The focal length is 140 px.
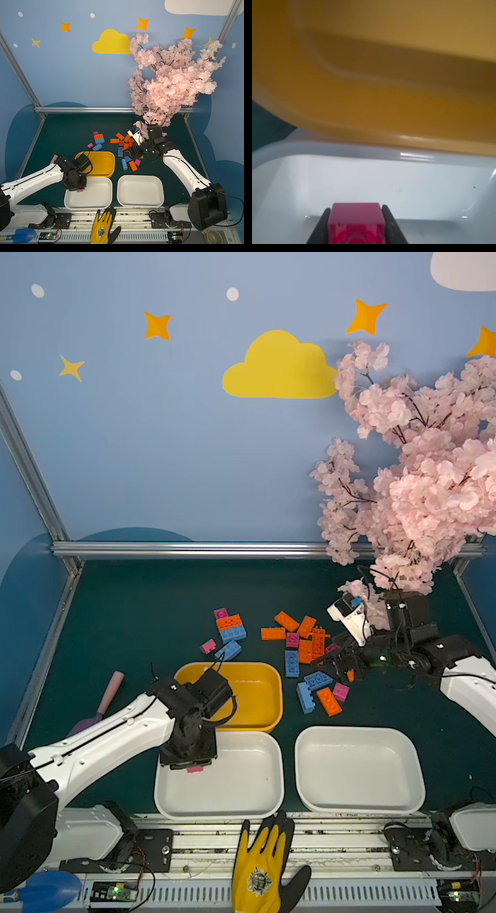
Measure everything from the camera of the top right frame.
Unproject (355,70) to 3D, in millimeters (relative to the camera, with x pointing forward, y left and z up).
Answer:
(103, 14, 35)

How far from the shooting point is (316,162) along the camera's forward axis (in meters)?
0.125

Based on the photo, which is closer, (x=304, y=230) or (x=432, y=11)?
(x=432, y=11)

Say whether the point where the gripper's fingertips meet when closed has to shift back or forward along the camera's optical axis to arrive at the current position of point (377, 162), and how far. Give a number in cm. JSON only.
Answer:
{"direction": "forward", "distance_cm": 4.9}

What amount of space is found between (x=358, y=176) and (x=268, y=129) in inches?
3.72

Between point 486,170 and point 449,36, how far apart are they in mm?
134

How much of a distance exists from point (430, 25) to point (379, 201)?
0.162m

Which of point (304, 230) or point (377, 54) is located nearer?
point (377, 54)

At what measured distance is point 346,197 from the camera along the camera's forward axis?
0.149 metres

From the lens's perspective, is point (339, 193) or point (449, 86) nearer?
point (449, 86)

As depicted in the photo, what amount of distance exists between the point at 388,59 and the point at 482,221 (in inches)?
8.05

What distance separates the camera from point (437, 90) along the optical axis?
11.9 cm

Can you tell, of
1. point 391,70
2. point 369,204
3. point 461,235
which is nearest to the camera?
point 369,204

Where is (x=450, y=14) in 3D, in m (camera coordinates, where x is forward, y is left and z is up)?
(0.102, -0.048, 0.064)

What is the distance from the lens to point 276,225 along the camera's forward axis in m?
0.101

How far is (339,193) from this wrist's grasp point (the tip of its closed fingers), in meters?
0.064

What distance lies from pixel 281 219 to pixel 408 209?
14.2 cm

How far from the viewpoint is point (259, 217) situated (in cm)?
8.2

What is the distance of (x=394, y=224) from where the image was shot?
0.074m

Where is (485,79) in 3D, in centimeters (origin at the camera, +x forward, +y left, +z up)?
(12.3, -8.5, 3.0)

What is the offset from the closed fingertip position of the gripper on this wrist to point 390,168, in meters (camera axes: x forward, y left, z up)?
(0.054, -0.030, 0.013)

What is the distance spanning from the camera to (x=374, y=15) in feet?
0.306

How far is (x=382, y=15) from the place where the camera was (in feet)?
0.309

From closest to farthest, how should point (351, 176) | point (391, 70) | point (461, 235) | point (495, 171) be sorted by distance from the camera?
point (391, 70) → point (351, 176) → point (495, 171) → point (461, 235)

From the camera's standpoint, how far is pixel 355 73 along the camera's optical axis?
10.3 cm

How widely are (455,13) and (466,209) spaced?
0.653 ft

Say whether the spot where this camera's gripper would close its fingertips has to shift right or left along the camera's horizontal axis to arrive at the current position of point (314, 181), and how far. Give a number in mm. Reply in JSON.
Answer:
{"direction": "left", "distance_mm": 49}
